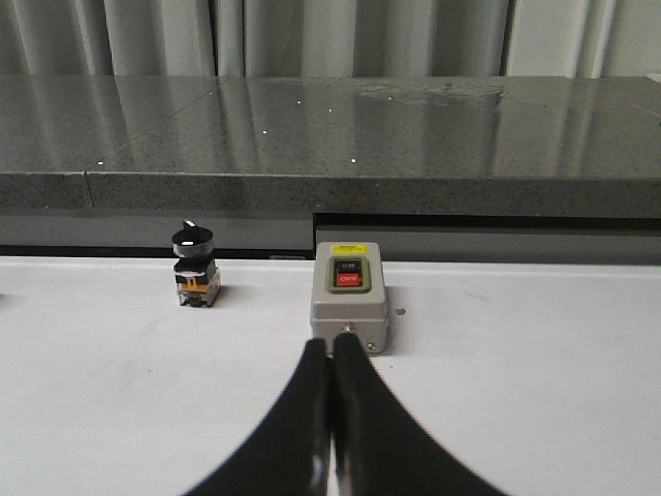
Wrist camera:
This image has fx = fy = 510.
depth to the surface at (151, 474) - 30.4 cm.
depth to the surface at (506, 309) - 45.3 cm.
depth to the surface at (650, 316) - 44.3 cm.
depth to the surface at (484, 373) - 37.9 cm.
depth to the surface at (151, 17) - 106.3 cm.
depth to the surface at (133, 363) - 39.3 cm.
